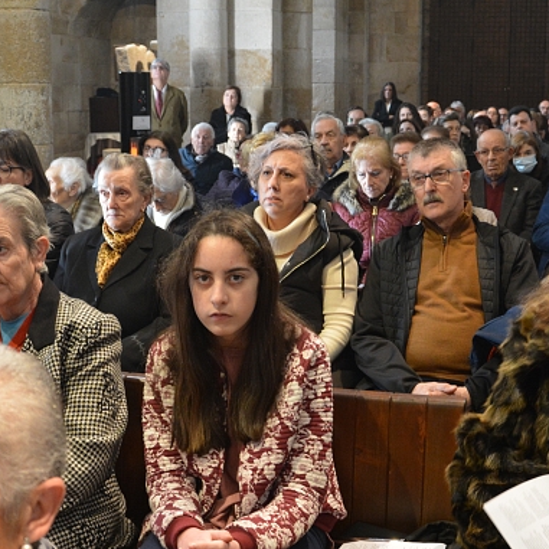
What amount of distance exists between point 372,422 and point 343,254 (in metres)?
1.12

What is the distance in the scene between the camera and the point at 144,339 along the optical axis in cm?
434

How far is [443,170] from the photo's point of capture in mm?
4372

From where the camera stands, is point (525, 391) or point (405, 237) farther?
point (405, 237)

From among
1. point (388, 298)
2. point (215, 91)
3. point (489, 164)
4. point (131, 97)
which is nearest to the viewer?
point (388, 298)

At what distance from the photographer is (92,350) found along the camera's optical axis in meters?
3.10

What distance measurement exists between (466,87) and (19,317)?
707 inches

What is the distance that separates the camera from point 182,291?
307cm

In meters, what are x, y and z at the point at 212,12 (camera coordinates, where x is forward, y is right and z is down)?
(12.03, -0.66, -2.80)

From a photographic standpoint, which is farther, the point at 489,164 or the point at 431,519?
the point at 489,164

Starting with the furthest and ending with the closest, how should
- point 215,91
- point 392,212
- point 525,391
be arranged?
point 215,91 > point 392,212 > point 525,391

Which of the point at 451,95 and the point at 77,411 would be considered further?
the point at 451,95

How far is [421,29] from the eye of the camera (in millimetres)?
19856

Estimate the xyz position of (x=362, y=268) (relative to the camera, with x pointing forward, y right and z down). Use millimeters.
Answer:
(5576, 442, -29)

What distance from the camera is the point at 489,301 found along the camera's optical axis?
4277 mm

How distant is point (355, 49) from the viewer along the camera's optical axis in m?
19.4

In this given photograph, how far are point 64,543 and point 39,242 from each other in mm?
895

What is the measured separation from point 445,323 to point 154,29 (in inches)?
571

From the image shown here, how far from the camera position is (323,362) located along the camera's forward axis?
3.09 m

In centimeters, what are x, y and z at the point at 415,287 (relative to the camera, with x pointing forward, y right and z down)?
(436, 56, 5)

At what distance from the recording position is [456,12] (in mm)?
20123

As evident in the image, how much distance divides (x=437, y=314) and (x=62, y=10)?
13.8 meters

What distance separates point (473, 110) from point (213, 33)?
912cm
